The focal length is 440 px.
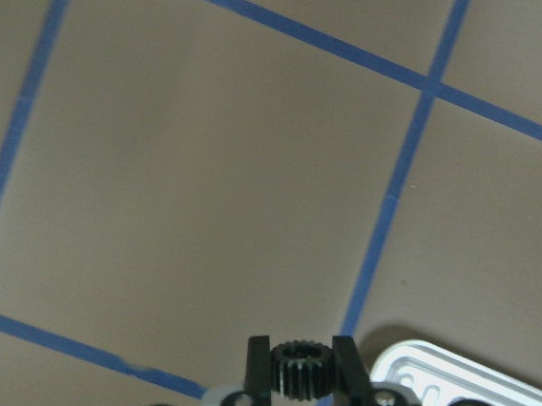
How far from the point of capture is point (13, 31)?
0.892 ft

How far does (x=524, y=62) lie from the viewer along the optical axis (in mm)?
296

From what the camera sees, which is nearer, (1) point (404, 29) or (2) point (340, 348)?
(2) point (340, 348)

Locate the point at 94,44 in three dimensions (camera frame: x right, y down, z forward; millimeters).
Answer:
(-109, -99, 275)

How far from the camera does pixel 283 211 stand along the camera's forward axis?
288 millimetres

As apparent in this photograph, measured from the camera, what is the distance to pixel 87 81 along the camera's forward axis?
0.28 metres

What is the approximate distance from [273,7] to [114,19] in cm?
10.0

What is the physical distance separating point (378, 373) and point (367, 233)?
9.3cm

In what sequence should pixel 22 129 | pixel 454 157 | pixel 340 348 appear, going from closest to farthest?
pixel 340 348
pixel 22 129
pixel 454 157

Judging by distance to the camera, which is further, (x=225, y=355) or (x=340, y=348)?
(x=225, y=355)

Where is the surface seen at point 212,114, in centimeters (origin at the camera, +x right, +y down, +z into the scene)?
(-3.7, -5.6, 28.2)

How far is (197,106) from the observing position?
0.923ft

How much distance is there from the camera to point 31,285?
277 millimetres

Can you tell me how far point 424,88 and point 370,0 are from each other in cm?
6.6

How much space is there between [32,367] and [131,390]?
63mm

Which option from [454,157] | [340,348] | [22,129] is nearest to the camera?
[340,348]

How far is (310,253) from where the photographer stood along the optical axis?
290 millimetres

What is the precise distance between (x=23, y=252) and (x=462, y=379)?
298 mm

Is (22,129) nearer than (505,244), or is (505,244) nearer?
(22,129)

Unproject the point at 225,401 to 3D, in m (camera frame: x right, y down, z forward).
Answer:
(-0.011, 0.050, 0.110)

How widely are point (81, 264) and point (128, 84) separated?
0.12 m

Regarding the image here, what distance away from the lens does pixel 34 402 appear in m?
0.28

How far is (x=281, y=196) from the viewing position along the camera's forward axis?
0.942 feet
